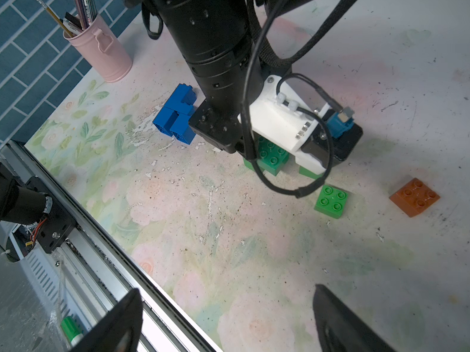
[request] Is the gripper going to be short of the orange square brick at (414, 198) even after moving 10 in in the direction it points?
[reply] no
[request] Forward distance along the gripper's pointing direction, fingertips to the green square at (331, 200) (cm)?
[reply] 16.3
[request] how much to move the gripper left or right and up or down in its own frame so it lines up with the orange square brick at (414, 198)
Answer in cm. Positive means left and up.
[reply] (-22.6, -3.6)
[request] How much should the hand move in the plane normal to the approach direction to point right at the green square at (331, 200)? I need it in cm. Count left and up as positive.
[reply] (-14.1, -5.3)
